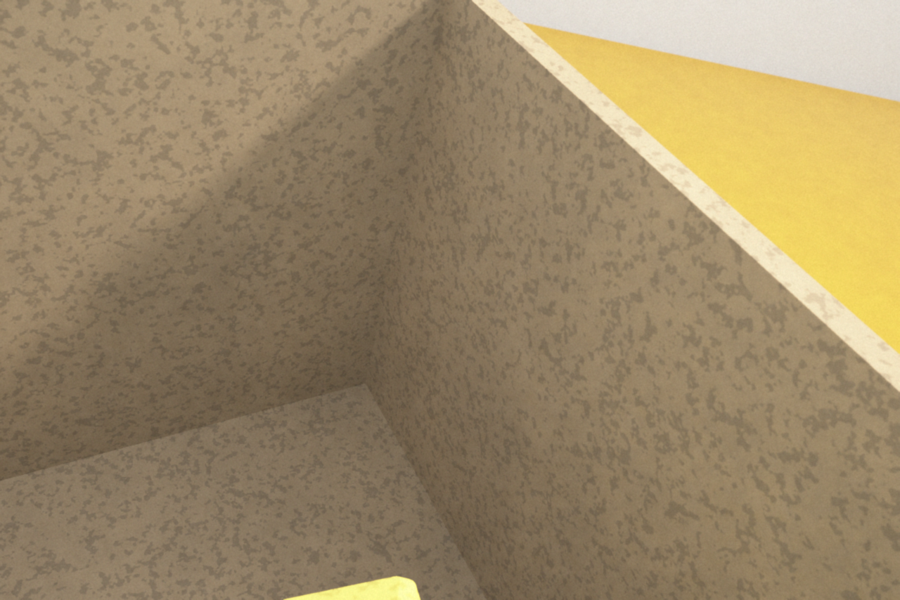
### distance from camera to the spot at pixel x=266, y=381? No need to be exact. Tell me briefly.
I'd say 288 millimeters.

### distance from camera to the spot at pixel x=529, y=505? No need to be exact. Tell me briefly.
I'd say 226 millimeters.

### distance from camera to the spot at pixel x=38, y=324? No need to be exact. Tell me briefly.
I'd say 221 millimeters.

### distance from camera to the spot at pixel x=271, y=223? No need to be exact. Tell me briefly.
I'd say 237 millimeters.

